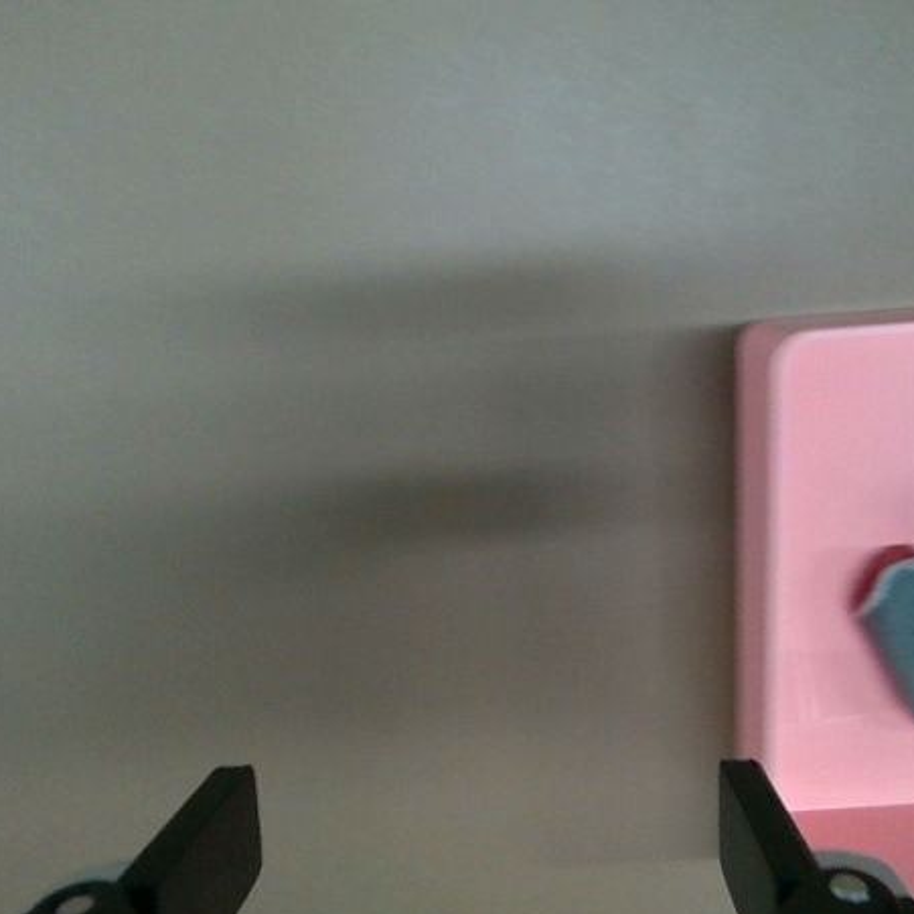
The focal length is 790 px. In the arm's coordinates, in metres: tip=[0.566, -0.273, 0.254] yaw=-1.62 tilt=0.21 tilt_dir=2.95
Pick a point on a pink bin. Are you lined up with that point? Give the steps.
Pink bin: pixel (878, 420)
Spot straight below the gripper: (532, 447)
Error right in the image ≈ 0.179 m
Error up in the image ≈ 0.014 m
Image right, in the arm's axes = (cos(yaw), sin(yaw)) = (cos(-1.62), sin(-1.62)) = (-0.049, -0.999)
Image up, in the arm's axes = (-sin(yaw), cos(yaw)) = (0.999, -0.049)
Move = error right × image right + error up × image up = 0.179 × (-0.049, -0.999) + 0.014 × (0.999, -0.049) = (0.005, -0.180) m
Target = tip + move = (0.566, -0.273) + (0.005, -0.180) = (0.571, -0.453) m
Length of the move = √(0.005² + (-0.180)²) = 0.180 m
Lined up (within 0.02 m)? 0.180 ≥ 0.02, so no
